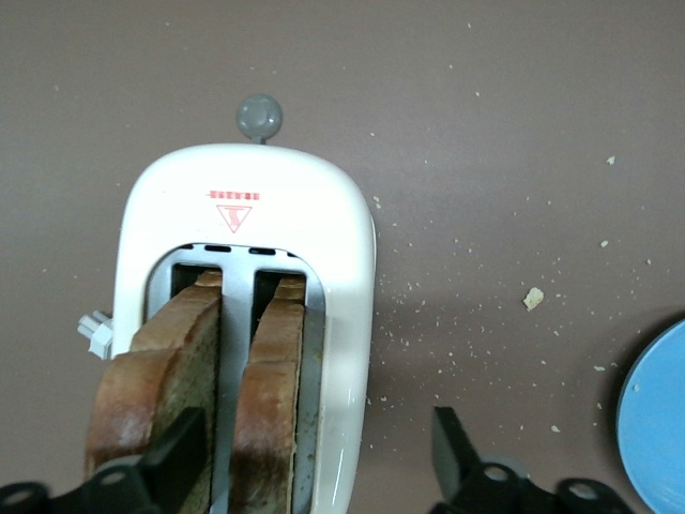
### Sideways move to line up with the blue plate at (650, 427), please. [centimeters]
Right: 26.6cm

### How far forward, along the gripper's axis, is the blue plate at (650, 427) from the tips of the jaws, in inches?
6.9in

